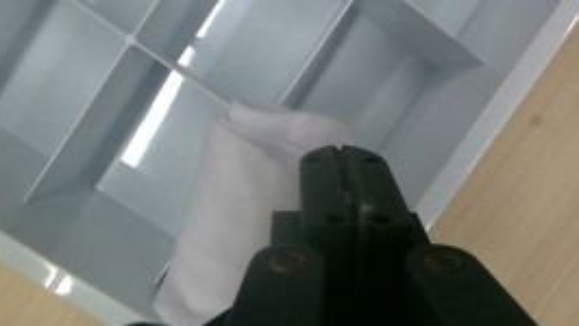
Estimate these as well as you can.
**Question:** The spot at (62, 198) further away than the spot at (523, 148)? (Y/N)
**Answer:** N

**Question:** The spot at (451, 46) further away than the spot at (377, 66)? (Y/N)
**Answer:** N

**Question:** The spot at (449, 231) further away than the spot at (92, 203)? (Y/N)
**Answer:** Y

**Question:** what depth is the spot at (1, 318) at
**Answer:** 23.9 cm

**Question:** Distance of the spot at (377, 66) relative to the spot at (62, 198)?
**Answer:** 15.8 cm

